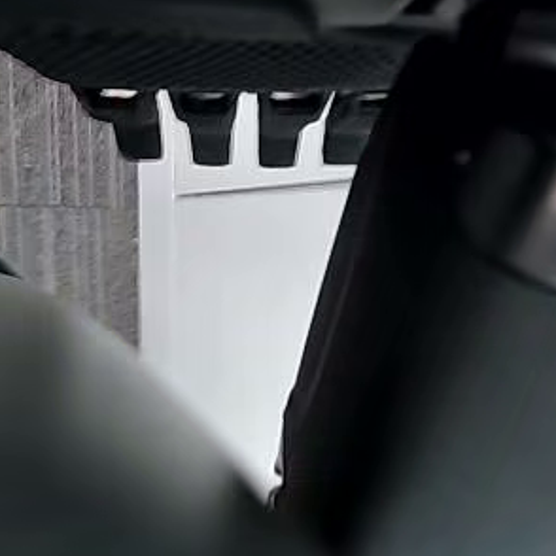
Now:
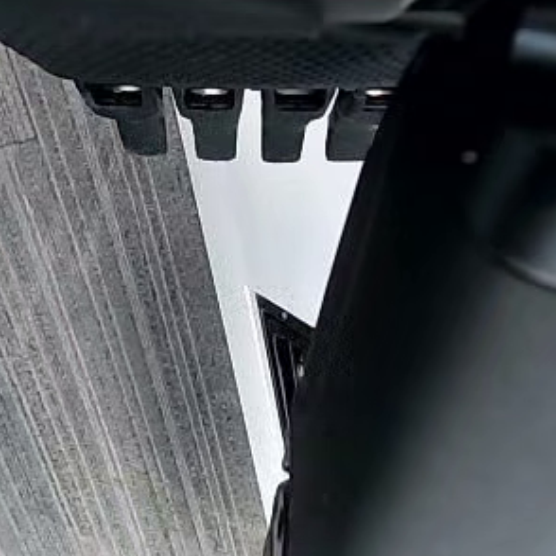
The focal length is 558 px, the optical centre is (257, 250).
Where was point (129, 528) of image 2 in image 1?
out of view
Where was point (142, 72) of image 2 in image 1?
on the gripper
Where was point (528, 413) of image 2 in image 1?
on the gripper
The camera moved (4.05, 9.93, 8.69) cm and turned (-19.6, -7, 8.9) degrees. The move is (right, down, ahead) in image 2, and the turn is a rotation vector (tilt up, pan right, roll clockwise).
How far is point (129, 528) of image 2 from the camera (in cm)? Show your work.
In image 1: out of view, so can't triangulate
Depth ≈ 74.3 cm
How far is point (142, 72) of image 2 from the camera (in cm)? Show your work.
In image 1: it moves with the camera, so can't triangulate
Depth ≈ 8.5 cm
